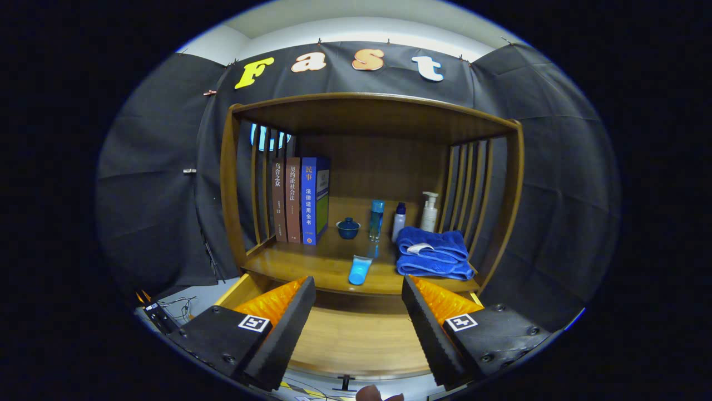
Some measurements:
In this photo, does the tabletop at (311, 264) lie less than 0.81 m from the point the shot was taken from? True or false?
True.
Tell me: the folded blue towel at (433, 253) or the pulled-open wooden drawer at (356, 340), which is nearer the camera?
pulled-open wooden drawer
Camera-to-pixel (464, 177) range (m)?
0.449
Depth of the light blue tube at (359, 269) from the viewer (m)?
0.338
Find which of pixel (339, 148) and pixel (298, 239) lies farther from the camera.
pixel (339, 148)
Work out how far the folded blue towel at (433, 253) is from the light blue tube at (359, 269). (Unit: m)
0.156
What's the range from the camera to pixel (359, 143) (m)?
0.569
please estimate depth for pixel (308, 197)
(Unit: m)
0.447
